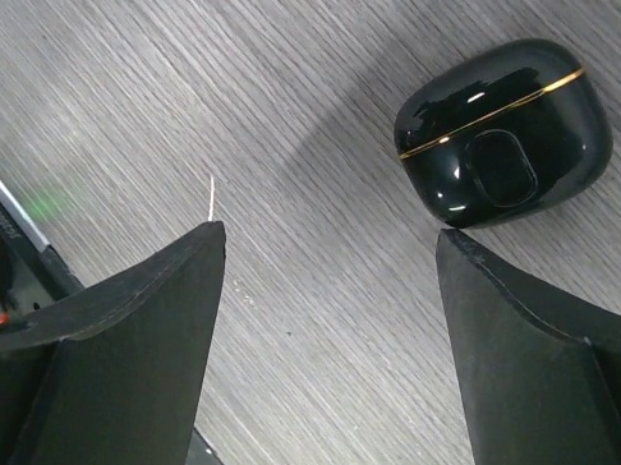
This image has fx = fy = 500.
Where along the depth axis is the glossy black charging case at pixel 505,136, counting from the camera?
The glossy black charging case at pixel 505,136 sits about 123 mm away.
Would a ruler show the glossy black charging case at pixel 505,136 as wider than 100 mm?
No.
